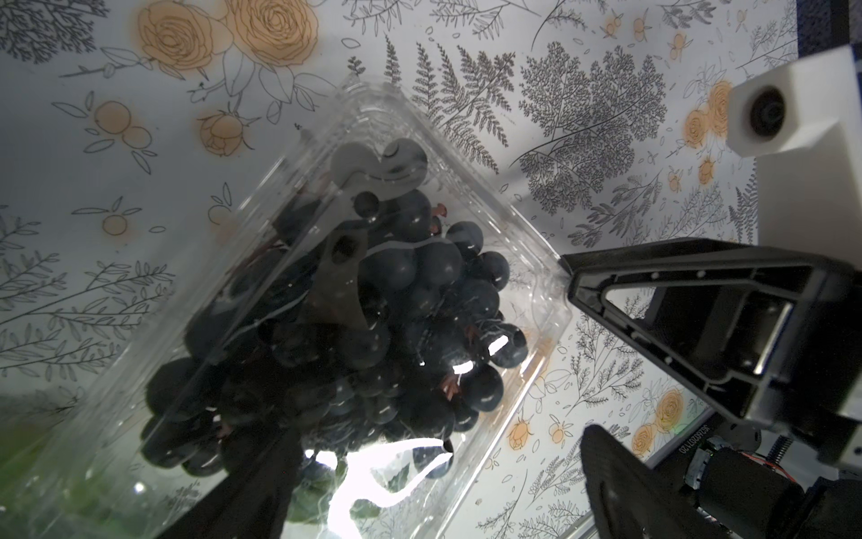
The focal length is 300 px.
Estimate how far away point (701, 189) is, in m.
0.276
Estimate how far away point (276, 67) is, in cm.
14.7
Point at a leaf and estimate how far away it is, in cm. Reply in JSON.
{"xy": [238, 64], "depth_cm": 14.1}
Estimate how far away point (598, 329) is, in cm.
24.4
